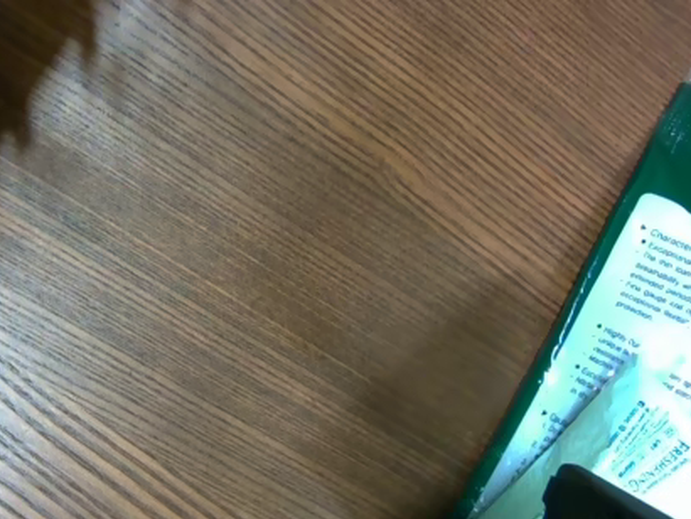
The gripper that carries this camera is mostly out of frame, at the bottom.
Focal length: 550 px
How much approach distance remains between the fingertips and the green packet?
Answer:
9.2 centimeters
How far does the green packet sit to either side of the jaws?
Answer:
13.7 centimeters to the right
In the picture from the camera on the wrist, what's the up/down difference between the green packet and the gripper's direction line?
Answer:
0.5 centimeters up
